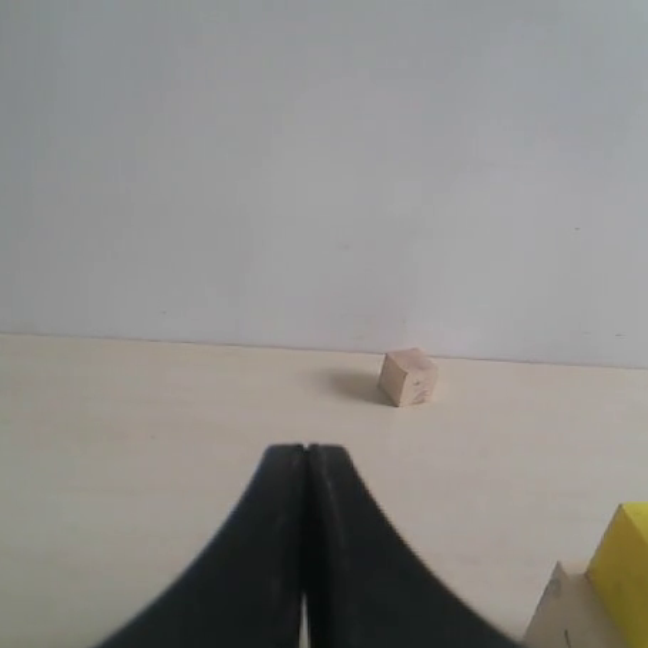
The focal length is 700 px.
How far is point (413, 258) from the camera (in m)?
0.714
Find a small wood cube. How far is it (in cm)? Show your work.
Location: (408, 373)
Edges: (380, 376), (436, 376)
Size in the image = 436 - 380 = 56 px
True size: about 5.5 cm
Depth = focal length * true size / size in the image = 700 * 5.5 / 56 = 68.8 cm
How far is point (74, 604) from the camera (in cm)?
45.2
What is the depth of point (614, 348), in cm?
80.4
